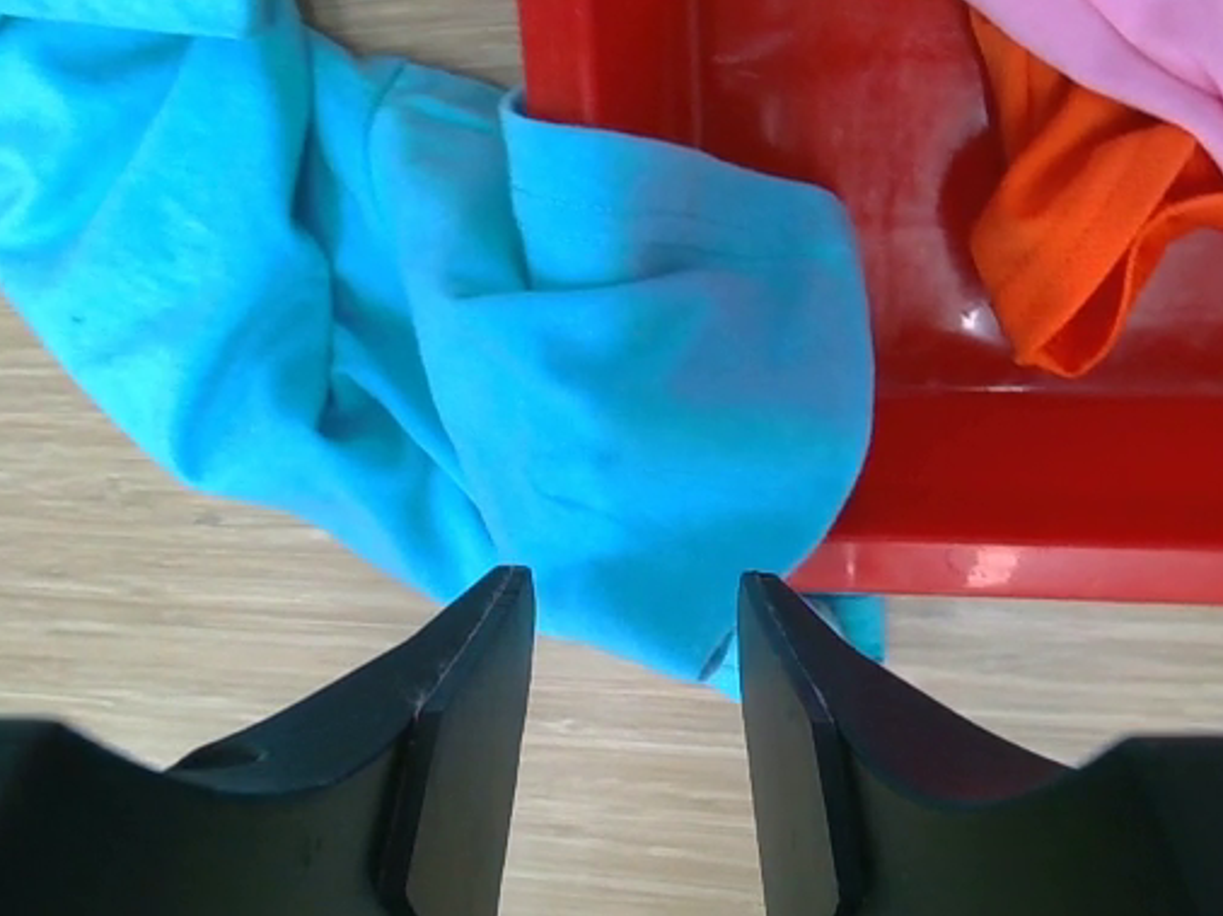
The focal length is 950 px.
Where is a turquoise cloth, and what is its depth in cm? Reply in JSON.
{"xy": [426, 320], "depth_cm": 19.3}
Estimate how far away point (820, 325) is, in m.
0.20
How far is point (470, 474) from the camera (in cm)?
20.0
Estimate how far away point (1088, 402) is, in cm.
23.6
